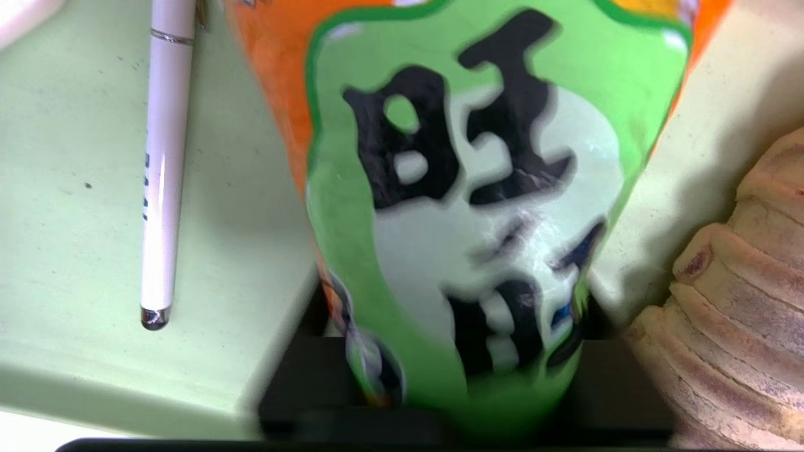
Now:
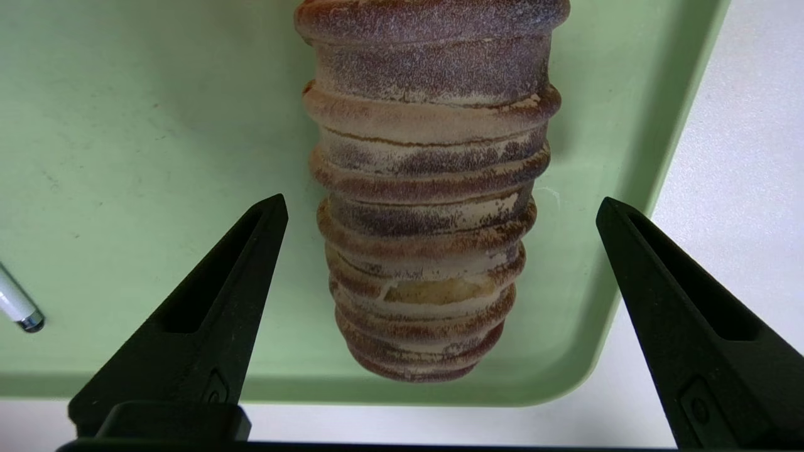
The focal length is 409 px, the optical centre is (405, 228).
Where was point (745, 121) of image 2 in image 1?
out of view
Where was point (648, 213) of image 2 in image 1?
out of view
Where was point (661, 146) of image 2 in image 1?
out of view
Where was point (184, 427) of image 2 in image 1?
on the gripper
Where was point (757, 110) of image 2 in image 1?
out of view
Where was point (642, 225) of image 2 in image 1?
on the gripper
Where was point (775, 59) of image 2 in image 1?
out of view
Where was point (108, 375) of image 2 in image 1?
on the gripper
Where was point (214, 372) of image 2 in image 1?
on the gripper
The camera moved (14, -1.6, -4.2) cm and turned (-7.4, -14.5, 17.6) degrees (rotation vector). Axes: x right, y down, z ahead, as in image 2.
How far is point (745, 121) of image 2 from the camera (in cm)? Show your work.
Match in image 1: out of view, so can't triangulate
Estimated depth ≈ 13.5 cm
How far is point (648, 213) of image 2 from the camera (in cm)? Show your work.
Match in image 1: out of view, so can't triangulate
Estimated depth ≈ 14.5 cm
